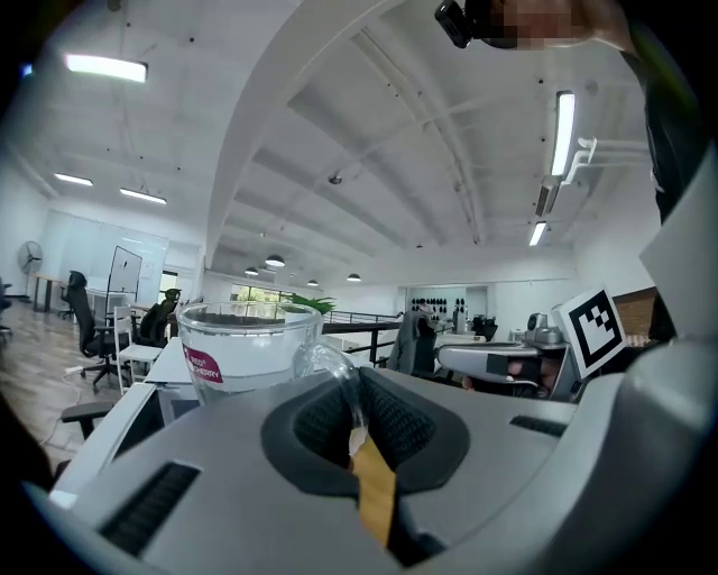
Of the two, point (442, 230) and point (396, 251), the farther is point (396, 251).
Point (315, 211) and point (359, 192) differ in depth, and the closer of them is point (359, 192).
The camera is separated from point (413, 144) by 2.3 m.
